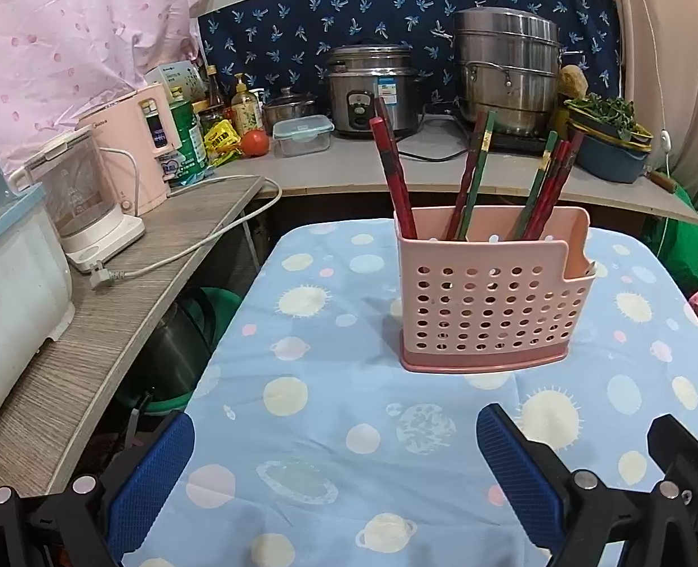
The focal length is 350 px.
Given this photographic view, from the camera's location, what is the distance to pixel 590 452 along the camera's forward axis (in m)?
0.227

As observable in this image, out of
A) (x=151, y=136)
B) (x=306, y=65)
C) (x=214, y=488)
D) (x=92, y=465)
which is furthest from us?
(x=306, y=65)

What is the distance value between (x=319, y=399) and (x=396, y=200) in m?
0.199

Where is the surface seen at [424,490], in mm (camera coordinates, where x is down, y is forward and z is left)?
(163, 236, -62)

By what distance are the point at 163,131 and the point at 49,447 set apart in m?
0.596

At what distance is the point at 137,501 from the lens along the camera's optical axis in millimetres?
61

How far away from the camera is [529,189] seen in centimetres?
58.2

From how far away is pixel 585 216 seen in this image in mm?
270

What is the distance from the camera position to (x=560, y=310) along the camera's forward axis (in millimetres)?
275

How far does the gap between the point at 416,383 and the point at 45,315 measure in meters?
0.427

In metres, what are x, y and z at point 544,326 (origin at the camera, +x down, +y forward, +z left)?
(0.037, 0.287, -0.184)

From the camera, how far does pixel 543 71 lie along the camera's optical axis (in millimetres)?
602

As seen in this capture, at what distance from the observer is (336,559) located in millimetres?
196

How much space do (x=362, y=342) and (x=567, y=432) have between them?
23.4 centimetres

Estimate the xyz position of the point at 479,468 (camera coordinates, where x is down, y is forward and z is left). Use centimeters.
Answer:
(15.0, 24.3, -11.0)

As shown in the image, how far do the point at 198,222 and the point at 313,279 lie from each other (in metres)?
0.220

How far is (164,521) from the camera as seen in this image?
0.716 ft

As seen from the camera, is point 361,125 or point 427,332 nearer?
point 427,332

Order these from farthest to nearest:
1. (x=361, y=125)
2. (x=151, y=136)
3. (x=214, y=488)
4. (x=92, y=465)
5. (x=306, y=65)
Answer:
(x=306, y=65), (x=361, y=125), (x=151, y=136), (x=92, y=465), (x=214, y=488)

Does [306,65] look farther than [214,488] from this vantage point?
Yes

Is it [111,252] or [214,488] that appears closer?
[214,488]

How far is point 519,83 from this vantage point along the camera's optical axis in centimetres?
62.7

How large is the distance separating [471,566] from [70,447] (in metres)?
0.347
